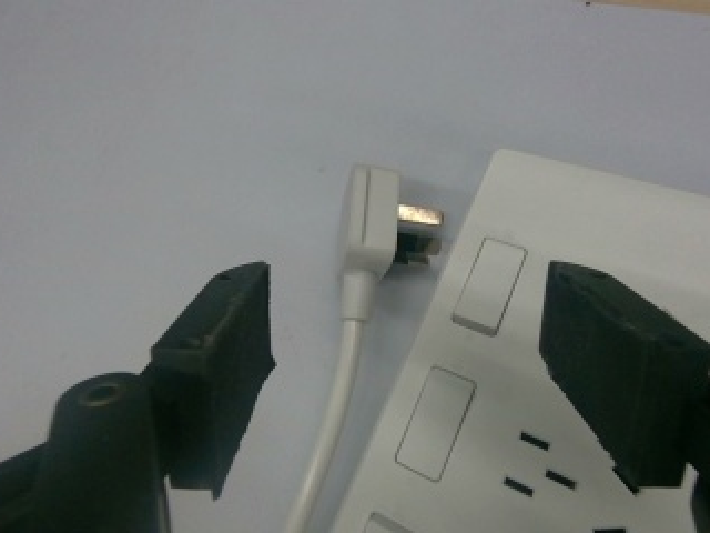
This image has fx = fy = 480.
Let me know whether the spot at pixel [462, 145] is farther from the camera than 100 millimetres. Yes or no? yes
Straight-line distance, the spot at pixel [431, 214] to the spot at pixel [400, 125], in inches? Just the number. 2.0
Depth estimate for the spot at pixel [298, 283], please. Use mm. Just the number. 193
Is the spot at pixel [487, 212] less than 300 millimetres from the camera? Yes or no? yes
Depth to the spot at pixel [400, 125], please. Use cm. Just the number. 20.7
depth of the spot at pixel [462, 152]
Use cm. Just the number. 19.4
